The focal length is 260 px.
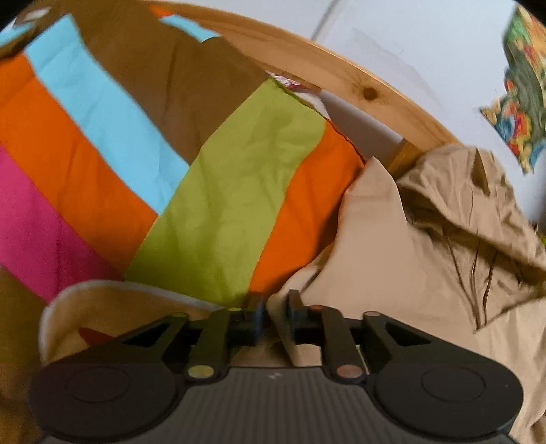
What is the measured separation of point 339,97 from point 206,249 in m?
0.29

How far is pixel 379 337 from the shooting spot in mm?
75

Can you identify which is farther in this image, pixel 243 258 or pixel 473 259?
pixel 473 259

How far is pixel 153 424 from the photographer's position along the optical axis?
37 millimetres

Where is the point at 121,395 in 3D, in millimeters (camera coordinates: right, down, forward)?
(-37, 38, 43)

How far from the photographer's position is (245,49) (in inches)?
10.68

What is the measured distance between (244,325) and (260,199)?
111 mm

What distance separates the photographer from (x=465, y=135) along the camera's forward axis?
34.8cm

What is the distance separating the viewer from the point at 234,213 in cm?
17.2

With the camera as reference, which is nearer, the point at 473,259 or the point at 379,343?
the point at 379,343

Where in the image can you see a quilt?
(102, 136)

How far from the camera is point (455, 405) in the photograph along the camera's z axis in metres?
0.04

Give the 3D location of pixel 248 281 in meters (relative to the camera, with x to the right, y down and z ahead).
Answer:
(-0.018, 0.029, 0.165)

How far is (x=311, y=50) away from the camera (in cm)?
26.9

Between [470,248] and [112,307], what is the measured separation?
39.3cm

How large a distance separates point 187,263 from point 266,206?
0.244 ft

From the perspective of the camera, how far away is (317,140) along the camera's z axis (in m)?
0.23

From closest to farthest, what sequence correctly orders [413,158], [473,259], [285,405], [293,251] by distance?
[285,405], [293,251], [473,259], [413,158]

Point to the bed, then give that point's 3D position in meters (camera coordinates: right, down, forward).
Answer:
[358,78], at (0.113, -0.218, 0.285)
